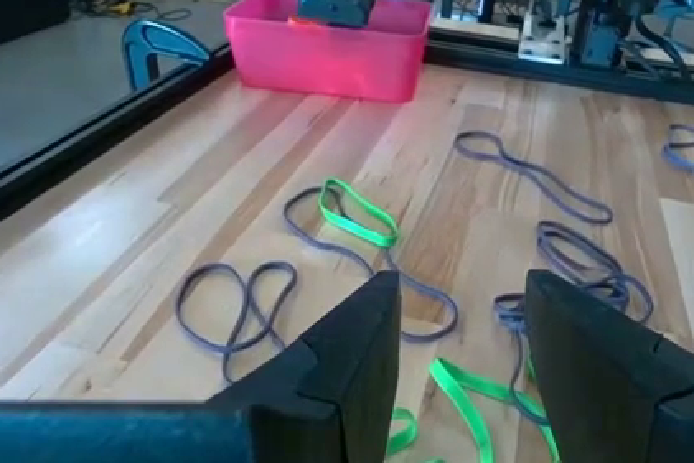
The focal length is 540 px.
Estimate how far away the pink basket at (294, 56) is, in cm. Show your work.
True size ~ 17.6 cm
Edges: (226, 32), (423, 52)
Apparent size = sqrt((423 - 226)**2 + (52 - 32)**2) = 198 px
Distance from the camera = focal length * true size / apparent size = 540 * 17.6 / 198 = 48.0 cm
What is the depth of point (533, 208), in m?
0.38
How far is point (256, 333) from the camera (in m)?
0.26
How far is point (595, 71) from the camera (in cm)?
56.5
